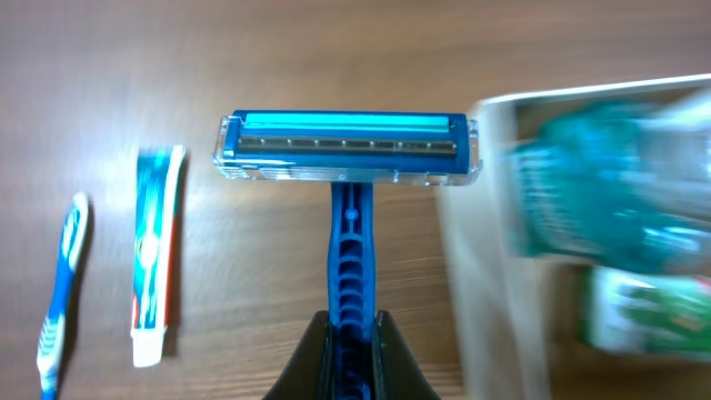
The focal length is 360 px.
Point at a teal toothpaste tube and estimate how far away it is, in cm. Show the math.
Pixel: (161, 160)
Endpoints: (139, 367), (162, 149)
Apparent size = √((162 − 139)² + (367 − 149)²) = 219 px
Real size ≈ 15.5 cm
Distance = focal length × real size / apparent size = 360 × 15.5 / 219 = 25.5 cm
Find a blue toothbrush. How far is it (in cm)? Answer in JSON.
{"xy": [50, 345], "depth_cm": 23.8}
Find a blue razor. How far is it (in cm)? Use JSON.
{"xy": [353, 149], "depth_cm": 7.2}
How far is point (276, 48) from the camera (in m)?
0.28
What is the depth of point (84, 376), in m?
0.25
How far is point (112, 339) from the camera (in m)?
0.25
